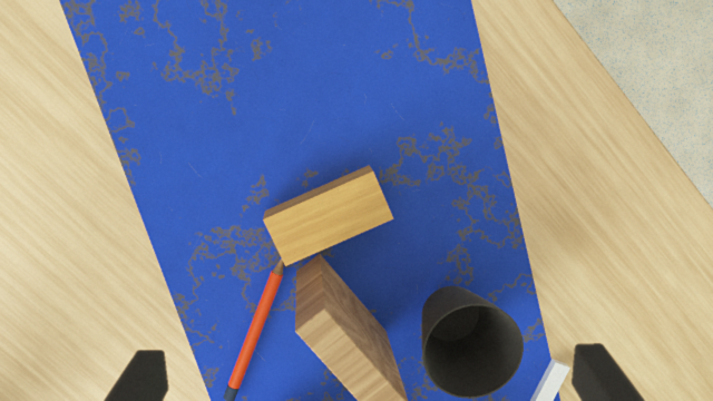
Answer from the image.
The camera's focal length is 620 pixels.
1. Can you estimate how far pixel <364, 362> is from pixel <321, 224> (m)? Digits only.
0.124
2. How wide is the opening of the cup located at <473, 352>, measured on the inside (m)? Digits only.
0.079
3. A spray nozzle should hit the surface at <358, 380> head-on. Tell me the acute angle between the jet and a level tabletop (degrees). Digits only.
90
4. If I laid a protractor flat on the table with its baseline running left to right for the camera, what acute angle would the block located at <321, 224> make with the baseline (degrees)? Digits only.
23
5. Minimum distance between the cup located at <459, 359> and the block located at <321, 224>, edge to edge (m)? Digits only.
0.081
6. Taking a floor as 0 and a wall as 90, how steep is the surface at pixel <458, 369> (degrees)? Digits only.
80
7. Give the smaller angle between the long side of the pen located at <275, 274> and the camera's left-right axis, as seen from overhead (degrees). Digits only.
68
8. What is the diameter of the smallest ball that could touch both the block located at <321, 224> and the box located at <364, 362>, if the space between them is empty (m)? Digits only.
0.011
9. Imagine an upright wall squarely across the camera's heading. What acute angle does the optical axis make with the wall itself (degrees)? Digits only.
14
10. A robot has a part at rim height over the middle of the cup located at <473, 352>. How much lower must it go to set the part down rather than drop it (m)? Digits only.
0.075
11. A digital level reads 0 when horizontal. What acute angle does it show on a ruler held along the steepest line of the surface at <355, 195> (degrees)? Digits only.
0
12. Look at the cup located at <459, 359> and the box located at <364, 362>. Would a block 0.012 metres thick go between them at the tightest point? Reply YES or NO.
YES
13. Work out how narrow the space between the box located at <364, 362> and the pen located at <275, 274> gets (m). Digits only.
0.011
